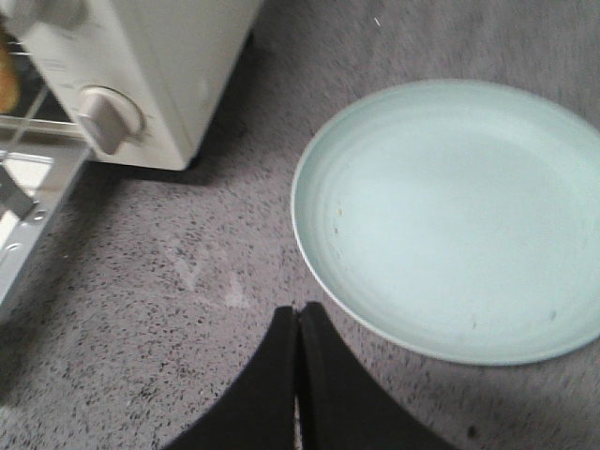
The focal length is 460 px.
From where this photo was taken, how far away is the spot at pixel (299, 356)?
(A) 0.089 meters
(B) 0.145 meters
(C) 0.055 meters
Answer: A
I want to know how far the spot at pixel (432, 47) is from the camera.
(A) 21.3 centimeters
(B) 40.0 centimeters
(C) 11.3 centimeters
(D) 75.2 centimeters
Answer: B
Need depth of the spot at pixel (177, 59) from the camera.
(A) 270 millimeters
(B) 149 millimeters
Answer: A
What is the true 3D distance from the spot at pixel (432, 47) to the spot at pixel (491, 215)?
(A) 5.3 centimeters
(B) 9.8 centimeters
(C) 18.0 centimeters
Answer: C
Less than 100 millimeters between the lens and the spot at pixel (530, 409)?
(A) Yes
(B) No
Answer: B
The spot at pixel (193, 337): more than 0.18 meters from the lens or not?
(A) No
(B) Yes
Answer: B
